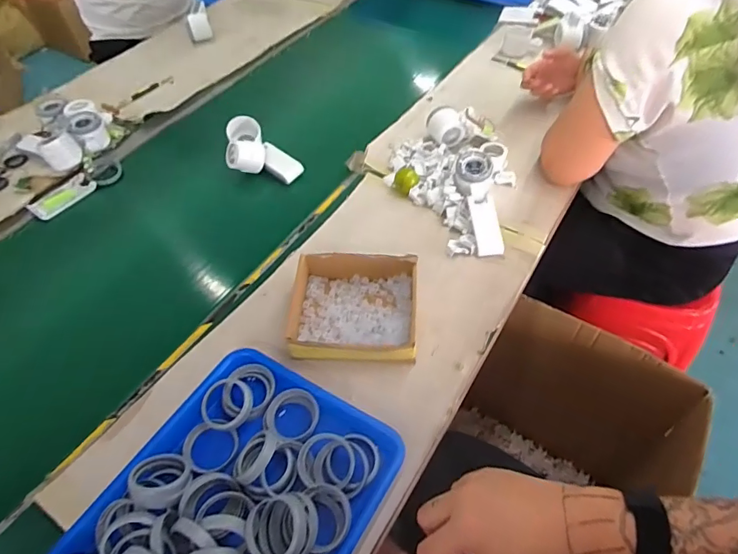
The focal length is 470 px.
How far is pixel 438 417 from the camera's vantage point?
56.2 centimetres

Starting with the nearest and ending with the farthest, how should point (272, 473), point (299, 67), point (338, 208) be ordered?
point (272, 473) → point (338, 208) → point (299, 67)

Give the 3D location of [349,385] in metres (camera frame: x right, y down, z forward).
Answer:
(-0.025, 0.138, 0.600)

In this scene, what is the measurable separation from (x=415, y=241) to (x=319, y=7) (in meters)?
0.944

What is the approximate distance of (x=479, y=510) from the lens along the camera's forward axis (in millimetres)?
382

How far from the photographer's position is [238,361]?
596mm

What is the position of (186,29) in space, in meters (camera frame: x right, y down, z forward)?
(-0.463, -0.629, 1.209)

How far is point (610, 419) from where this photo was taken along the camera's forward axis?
3.485 feet

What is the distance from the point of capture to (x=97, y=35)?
1617 millimetres

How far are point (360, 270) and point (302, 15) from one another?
0.968 m

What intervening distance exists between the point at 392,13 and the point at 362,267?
41.99 inches

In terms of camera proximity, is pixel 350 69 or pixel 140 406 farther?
pixel 350 69

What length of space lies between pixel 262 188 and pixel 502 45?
654mm

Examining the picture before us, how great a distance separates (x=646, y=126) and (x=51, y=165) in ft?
3.308

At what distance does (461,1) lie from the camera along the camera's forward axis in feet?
4.803

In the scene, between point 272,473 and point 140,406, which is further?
point 140,406

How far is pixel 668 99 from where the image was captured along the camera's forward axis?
0.639 meters

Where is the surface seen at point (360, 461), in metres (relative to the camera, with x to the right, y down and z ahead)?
(-0.009, 0.201, 0.516)

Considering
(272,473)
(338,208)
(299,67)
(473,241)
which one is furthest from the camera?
(299,67)

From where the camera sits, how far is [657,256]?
0.952 m

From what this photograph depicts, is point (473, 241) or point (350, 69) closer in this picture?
point (473, 241)

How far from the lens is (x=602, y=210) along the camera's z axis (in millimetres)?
903

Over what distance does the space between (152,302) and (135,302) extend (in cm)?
3.1
